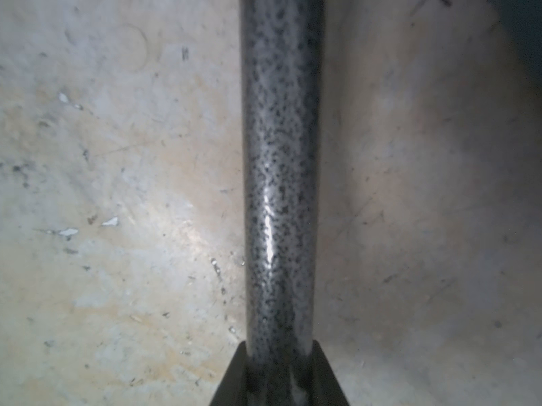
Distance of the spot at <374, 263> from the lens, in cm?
8.9 cm
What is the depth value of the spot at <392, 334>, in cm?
9.3 cm
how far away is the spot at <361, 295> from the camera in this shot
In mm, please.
92 mm
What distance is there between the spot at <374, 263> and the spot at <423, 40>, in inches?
2.9 in
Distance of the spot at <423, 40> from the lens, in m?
0.075 m
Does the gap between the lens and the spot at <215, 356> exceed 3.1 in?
yep
